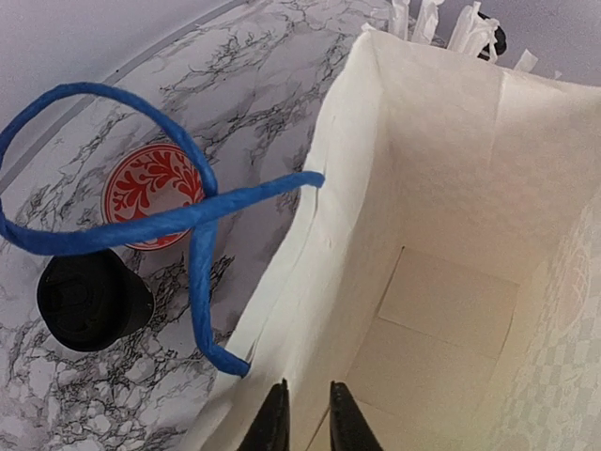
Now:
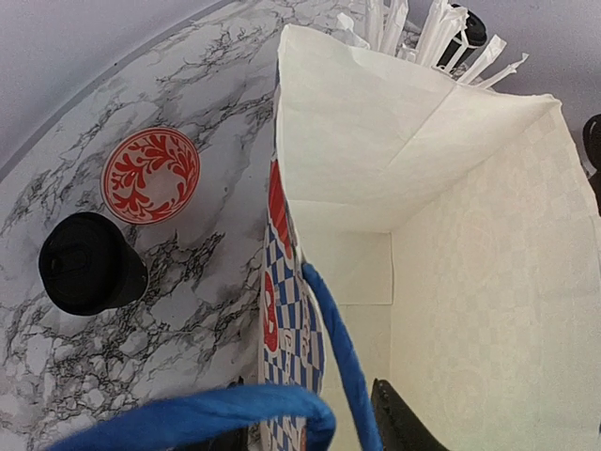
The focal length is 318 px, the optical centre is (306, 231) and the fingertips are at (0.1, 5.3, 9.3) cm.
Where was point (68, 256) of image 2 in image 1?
[67, 290]
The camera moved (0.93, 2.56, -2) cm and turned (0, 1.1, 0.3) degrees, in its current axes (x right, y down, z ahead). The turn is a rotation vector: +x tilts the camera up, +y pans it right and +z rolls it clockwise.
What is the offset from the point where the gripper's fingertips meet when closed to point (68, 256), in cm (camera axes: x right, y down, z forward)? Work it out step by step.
In image 1: (67, 290)
Lens distortion: too large to triangulate
Estimated depth ~ 21.1 cm
Right of the camera ~ -19.7 cm
Down from the camera ~ 2.1 cm
Offset = (right, down, depth) - fingertips = (-19.7, 2.1, 21.1) - (0.1, 5.3, 9.3) = (-19.8, -3.2, 11.8) cm
Between the fingers? no
